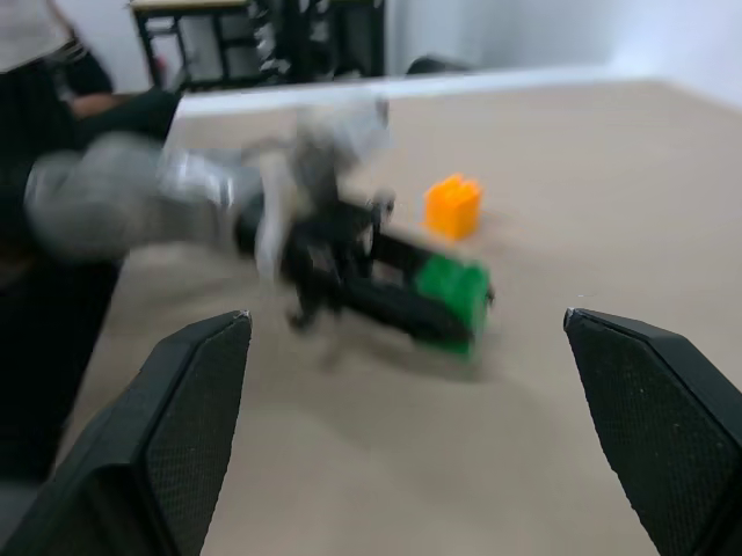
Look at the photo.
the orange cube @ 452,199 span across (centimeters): 4.3
